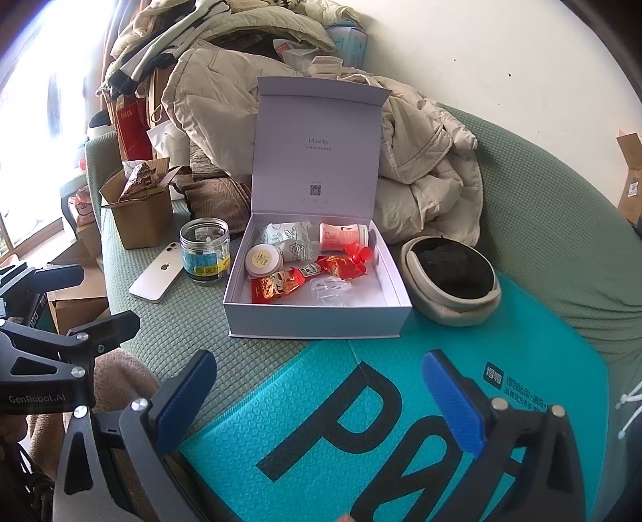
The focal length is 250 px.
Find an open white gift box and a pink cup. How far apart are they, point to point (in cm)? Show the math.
Open white gift box: pixel (317, 319), depth ≈ 28.1 cm
Pink cup: pixel (343, 237), depth ≈ 41.1 cm
Offset in the image plane ≈ 12.4 cm
Depth offset = 41.1 − 28.1 = 13.0 cm
Total distance = √(offset in the image plane² + depth offset²) = √(12.4² + 13.0²) = 18.0 cm
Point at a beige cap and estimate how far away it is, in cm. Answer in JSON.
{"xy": [452, 281], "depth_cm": 32.8}
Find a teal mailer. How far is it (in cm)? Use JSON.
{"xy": [401, 422], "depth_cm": 23.0}
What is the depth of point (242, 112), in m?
0.343
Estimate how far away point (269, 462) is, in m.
0.184
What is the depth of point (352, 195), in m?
0.424
